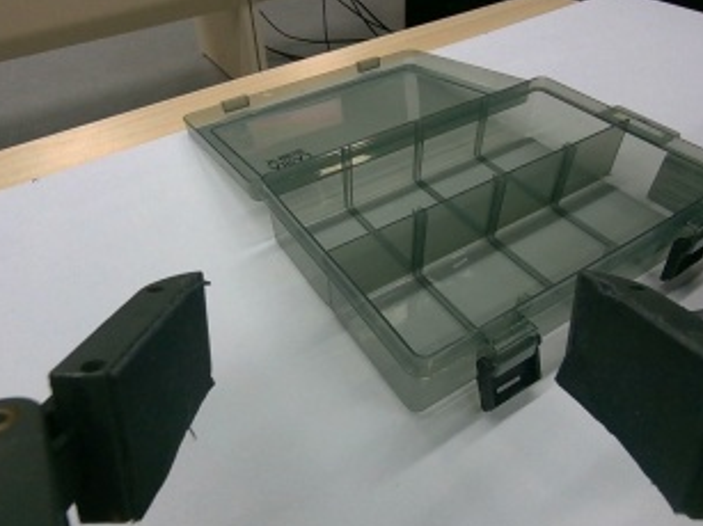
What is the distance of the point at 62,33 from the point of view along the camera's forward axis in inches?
52.93

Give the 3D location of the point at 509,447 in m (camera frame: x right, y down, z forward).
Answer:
(0.060, 0.070, 0.189)

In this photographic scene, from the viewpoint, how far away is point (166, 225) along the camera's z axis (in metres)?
0.286

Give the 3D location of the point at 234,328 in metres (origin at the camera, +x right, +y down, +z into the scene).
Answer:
(-0.055, 0.031, 0.232)

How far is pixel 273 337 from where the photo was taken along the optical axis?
8.96 inches

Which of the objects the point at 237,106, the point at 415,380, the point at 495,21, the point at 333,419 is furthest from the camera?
the point at 495,21

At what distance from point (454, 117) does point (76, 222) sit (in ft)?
0.754

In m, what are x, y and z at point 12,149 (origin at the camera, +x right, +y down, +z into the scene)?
(-0.267, -0.089, 0.388)

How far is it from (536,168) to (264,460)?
0.189 m

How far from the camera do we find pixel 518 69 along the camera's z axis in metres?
0.419

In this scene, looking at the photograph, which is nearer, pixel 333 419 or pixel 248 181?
pixel 333 419

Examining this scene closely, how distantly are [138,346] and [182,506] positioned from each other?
0.130 metres

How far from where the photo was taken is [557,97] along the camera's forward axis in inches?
12.02

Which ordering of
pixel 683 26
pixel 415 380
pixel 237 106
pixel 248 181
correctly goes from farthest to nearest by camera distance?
1. pixel 683 26
2. pixel 237 106
3. pixel 248 181
4. pixel 415 380

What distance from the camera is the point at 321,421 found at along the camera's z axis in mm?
198

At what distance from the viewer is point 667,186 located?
0.268m

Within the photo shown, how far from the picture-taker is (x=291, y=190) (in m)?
0.263

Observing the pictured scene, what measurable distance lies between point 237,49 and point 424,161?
167.3cm

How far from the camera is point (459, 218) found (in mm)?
243

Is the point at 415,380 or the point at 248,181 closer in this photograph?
the point at 415,380

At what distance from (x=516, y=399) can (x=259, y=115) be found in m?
0.264

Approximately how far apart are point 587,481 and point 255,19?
5.564ft

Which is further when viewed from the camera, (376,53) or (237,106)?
(376,53)
